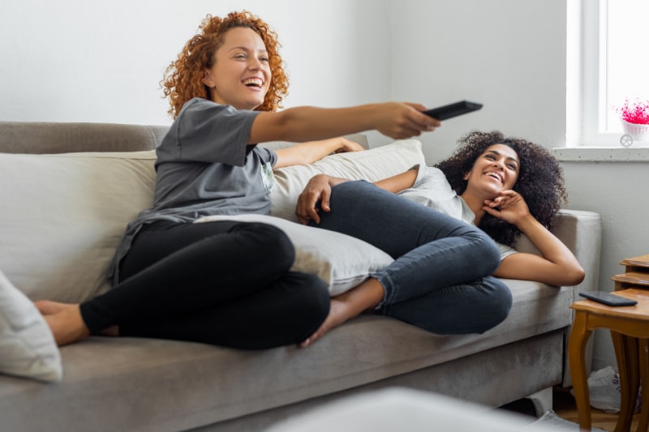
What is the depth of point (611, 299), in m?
1.732
